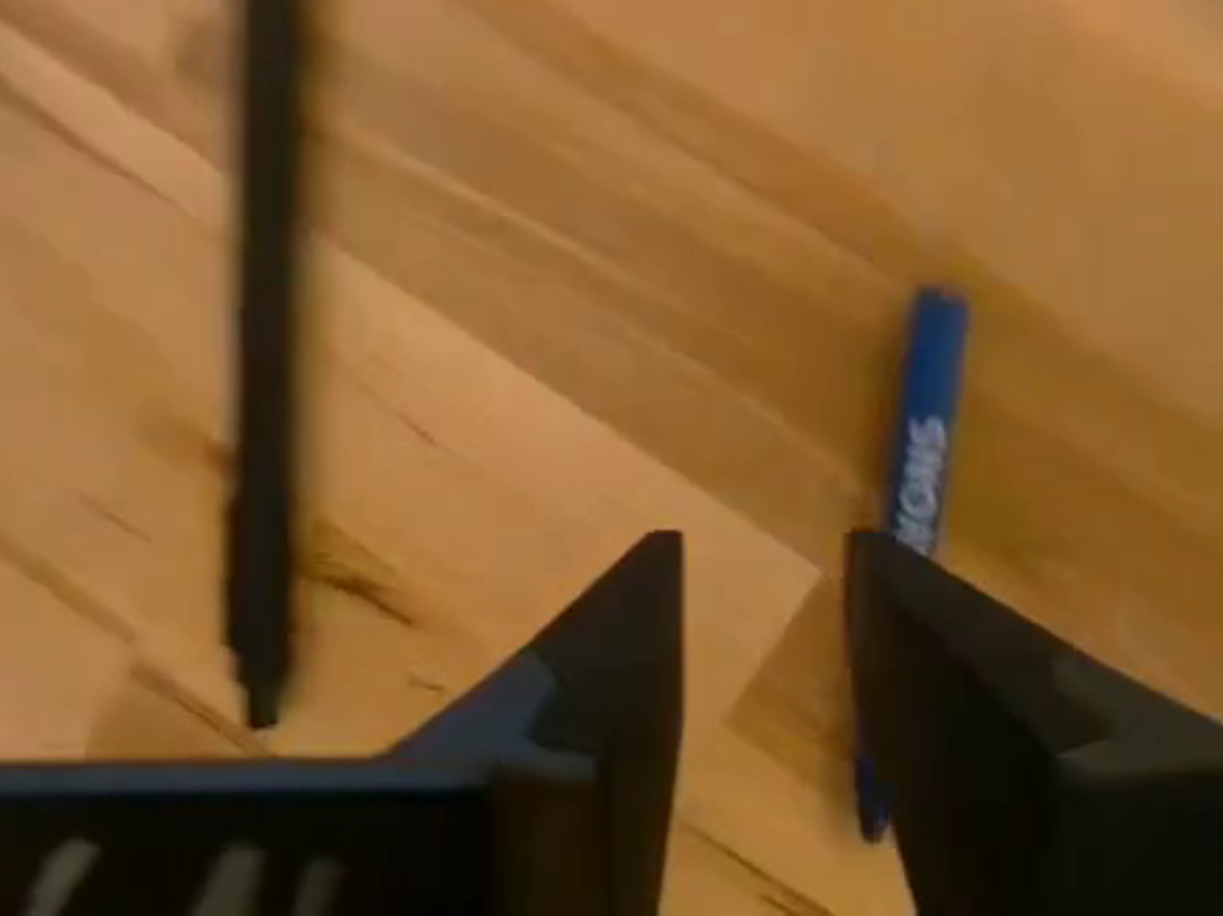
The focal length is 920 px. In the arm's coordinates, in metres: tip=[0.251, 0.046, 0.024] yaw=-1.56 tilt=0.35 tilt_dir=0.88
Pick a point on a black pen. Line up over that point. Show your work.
Black pen: pixel (260, 511)
Spot straight below the gripper: (818, 494)
Gap right in the picture ~ -0.101 m
Gap up in the picture ~ -0.009 m
Picture right, in the arm's axes = (cos(yaw), sin(yaw)) = (cos(-1.56), sin(-1.56)) = (0.011, -1.000)
Picture up, in the arm's axes = (-sin(yaw), cos(yaw)) = (1.000, 0.011)
Move = gap right * picture right + gap up * picture up = -0.101 * (0.011, -1.000) + (-0.009) * (1.000, 0.011) = (-0.010, 0.101) m
Target = tip + move = (0.251, 0.046) + (-0.010, 0.101) = (0.241, 0.147) m
Length of the move = sqrt((-0.010)**2 + 0.101**2) = 0.101 m
Lined up before the move (within 0.02 m)? 0.101 >= 0.02, so no
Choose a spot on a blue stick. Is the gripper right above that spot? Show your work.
Blue stick: pixel (942, 314)
Spot straight below the gripper: (818, 494)
Gap right in the picture ~ 0.018 m
Gap up in the picture ~ 0.029 m
Picture right, in the arm's axes = (cos(yaw), sin(yaw)) = (cos(-1.56), sin(-1.56)) = (0.011, -1.000)
Picture up, in the arm's axes = (-sin(yaw), cos(yaw)) = (1.000, 0.011)
Move = gap right * picture right + gap up * picture up = 0.018 * (0.011, -1.000) + 0.029 * (1.000, 0.011) = (0.029, -0.018) m
Target = tip + move = (0.251, 0.046) + (0.029, -0.018) = (0.280, 0.028) m
Length of the move = sqrt(0.029**2 + (-0.018)**2) = 0.034 m
Lined up (within 0.02 m)? 0.034 >= 0.02, so no
